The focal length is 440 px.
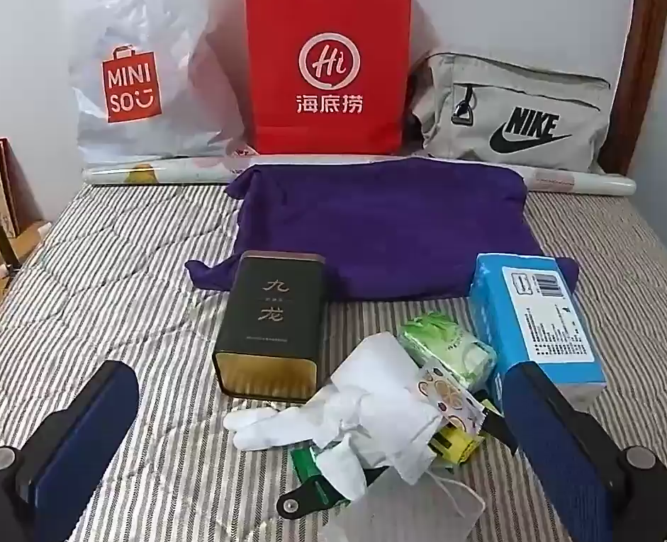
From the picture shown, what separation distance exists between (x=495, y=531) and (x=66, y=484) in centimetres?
30.4

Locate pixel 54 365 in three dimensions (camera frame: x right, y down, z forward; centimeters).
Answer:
(-26.6, 9.6, 35.0)

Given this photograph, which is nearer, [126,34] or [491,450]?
[491,450]

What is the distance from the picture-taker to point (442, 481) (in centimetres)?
29.9

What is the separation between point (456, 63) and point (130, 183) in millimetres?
520

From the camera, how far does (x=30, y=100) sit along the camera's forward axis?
645 millimetres

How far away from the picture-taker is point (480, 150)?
2.008 feet

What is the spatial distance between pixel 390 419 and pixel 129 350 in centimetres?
25.5

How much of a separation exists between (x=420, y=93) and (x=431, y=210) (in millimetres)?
216

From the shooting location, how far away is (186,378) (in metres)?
0.357

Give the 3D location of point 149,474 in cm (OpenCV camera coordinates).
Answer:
(-14.0, 16.0, 28.9)

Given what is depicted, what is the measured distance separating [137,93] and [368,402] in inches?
19.18

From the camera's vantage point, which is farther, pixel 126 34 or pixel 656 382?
pixel 126 34

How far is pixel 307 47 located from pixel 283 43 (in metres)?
0.034

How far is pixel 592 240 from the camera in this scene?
53.6 centimetres

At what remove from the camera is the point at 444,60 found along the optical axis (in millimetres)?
584

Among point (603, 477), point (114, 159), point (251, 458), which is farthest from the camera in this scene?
point (114, 159)

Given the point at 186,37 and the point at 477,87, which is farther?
the point at 477,87

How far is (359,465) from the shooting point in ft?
0.926

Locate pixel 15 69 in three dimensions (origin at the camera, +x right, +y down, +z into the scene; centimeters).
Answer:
(-60.7, -37.2, 59.7)

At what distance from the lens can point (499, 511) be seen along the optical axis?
0.911ft

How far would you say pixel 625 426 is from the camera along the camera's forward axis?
1.063 ft

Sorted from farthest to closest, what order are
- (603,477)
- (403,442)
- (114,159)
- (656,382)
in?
(114,159), (656,382), (403,442), (603,477)
